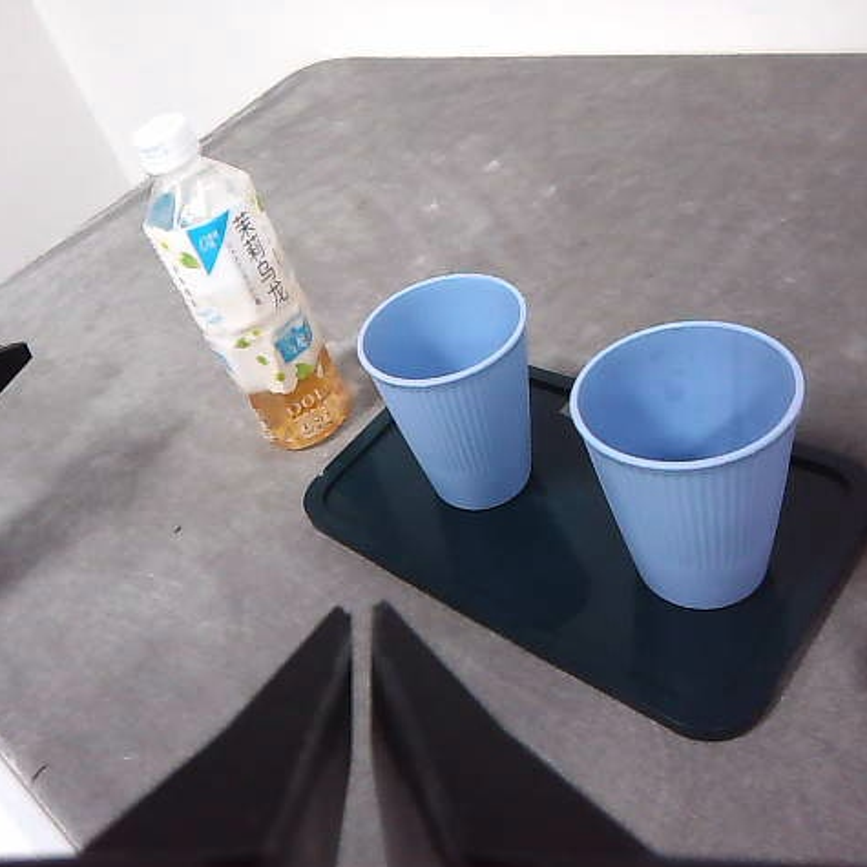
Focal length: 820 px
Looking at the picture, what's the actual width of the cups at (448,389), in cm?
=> 7 cm
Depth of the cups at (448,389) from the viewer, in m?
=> 0.36 m
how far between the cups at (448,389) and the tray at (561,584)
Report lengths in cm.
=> 11 cm
